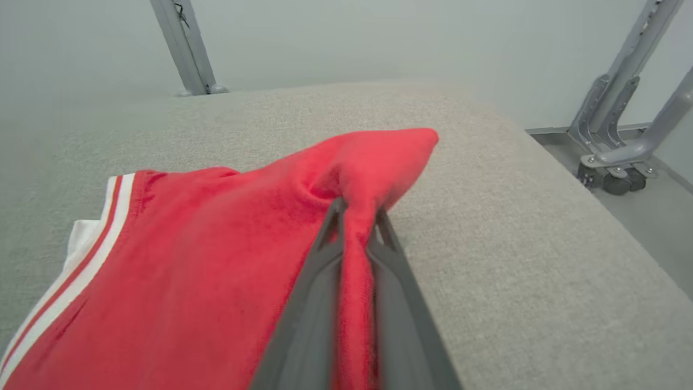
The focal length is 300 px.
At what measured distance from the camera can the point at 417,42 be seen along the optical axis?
2.071 ft

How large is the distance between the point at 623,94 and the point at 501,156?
2.590 ft

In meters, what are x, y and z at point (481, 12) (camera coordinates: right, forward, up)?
(0.289, 0.603, 0.393)

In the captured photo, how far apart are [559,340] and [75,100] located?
85.5 centimetres

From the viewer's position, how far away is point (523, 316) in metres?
0.16

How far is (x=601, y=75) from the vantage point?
2.392 feet

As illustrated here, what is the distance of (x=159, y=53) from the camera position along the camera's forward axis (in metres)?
0.57

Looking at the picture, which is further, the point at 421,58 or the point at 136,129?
the point at 421,58

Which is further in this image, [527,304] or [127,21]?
[127,21]

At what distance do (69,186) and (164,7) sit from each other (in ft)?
1.49

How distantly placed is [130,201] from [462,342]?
0.713 ft

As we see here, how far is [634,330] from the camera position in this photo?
0.16m

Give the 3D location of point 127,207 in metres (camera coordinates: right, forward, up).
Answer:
(-0.139, 0.188, -0.008)

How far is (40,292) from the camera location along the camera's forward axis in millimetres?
171

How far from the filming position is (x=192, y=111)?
33.0 centimetres

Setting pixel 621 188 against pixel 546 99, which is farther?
pixel 546 99

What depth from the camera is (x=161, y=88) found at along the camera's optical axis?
0.61 m
